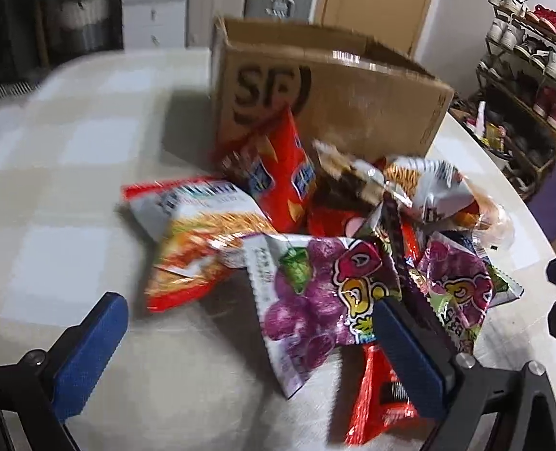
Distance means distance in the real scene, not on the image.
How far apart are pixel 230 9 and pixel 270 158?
1.62m

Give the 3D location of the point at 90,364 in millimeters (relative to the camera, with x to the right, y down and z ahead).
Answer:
(-56, 44, 70)

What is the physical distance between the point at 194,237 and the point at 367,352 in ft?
0.41

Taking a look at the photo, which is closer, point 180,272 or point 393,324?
point 393,324

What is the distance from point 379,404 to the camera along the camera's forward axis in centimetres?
13.6

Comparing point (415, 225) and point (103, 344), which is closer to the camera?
point (103, 344)

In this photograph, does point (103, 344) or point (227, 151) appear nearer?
point (103, 344)

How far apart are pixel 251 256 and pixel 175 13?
174.7cm

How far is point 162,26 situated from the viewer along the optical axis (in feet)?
4.37

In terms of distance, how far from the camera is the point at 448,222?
0.22 metres

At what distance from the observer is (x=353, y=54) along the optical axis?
335mm

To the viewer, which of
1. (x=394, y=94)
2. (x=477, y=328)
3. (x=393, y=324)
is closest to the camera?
(x=393, y=324)

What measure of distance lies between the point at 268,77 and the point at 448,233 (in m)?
0.19

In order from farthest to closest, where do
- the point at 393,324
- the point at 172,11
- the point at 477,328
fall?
the point at 172,11
the point at 477,328
the point at 393,324

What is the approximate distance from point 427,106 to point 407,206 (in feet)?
0.32

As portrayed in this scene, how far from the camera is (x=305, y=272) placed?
0.526 feet

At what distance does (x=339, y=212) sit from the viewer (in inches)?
8.34

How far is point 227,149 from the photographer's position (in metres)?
0.25

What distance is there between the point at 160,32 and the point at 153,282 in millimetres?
1783

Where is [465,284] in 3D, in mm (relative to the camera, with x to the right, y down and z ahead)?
(136, 43, 179)

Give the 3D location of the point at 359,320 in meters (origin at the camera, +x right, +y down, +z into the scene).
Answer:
(0.047, 0.054, 0.159)

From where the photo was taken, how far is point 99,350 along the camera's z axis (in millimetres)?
77

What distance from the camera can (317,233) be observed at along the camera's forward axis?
0.20 metres
